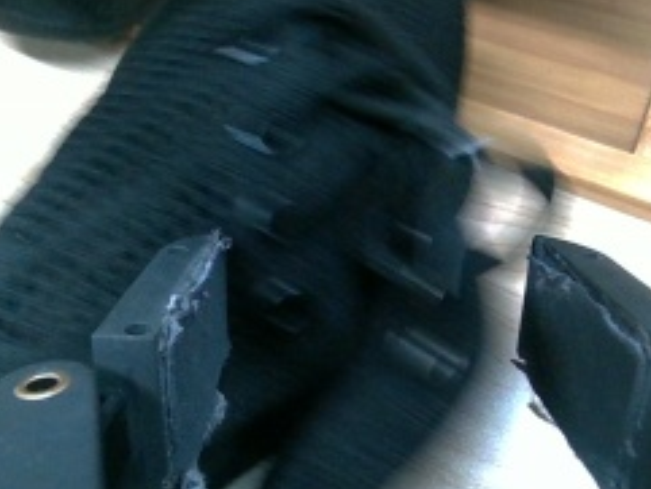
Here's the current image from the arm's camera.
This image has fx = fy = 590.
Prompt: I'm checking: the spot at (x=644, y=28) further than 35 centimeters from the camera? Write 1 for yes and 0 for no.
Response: 0

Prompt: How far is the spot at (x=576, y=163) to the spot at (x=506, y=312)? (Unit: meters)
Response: 0.065 meters

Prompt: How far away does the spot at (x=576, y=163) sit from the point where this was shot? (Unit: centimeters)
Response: 21.4 centimeters

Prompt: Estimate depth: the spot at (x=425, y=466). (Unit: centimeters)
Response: 16.8 centimeters

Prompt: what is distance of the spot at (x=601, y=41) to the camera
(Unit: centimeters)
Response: 25.5 centimeters

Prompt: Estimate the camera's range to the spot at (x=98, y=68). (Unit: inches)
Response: 10.5 inches

